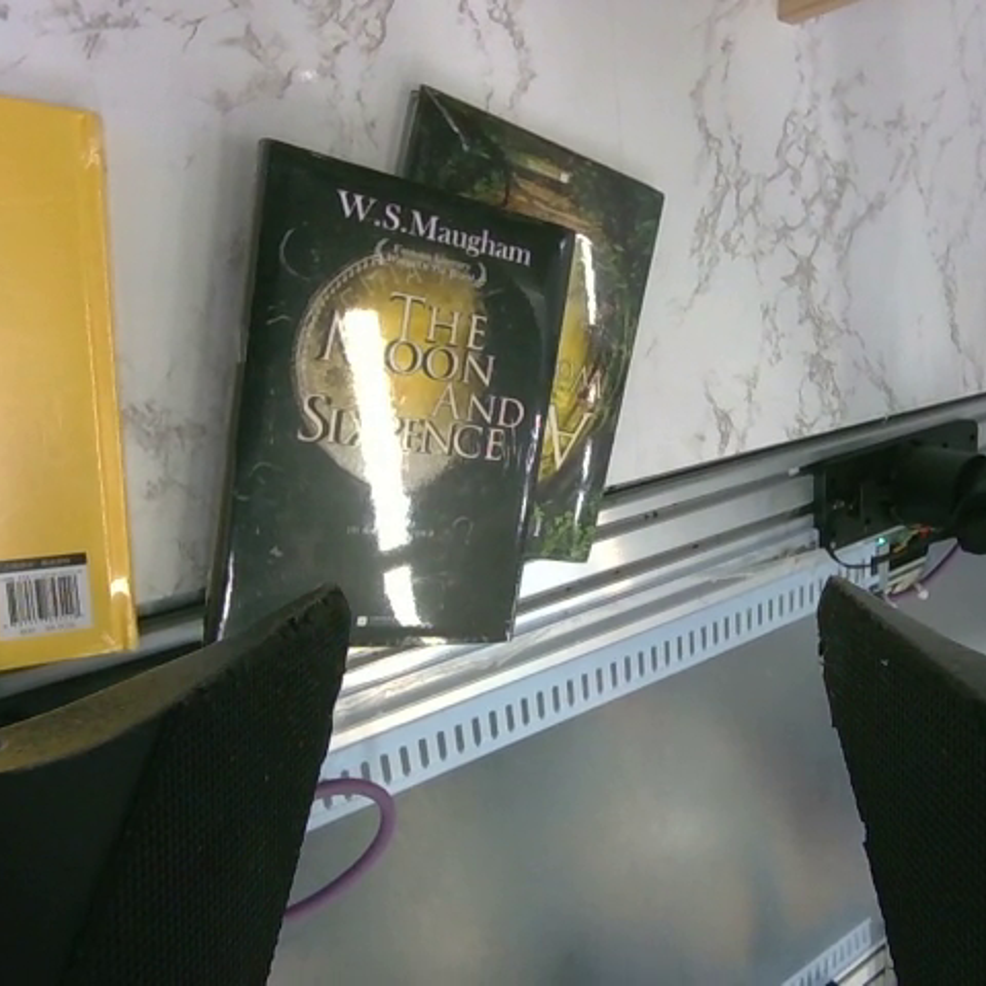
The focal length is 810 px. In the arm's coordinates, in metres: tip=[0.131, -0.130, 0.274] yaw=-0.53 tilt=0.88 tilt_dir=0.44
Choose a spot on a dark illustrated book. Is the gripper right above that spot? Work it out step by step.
Dark illustrated book: at (403, 319)
Spot straight below the gripper: (269, 452)
Offset right in the image ≈ 0.061 m
Offset up in the image ≈ 0.056 m
Image right, in the arm's axes = (cos(yaw), sin(yaw)) = (cos(-0.53), sin(-0.53)) = (0.863, -0.506)
Image up, in the arm's axes = (-sin(yaw), cos(yaw)) = (0.506, 0.863)
Move = offset right * image right + offset up * image up = 0.061 * (0.863, -0.506) + 0.056 * (0.506, 0.863) = (0.081, 0.017) m
Goal = tip + move = (0.131, -0.130) + (0.081, 0.017) = (0.212, -0.113) m
Length of the move = sqrt(0.081^2 + 0.017^2) = 0.083 m
Lined up (within 0.02 m)? 0.083 >= 0.02, so no
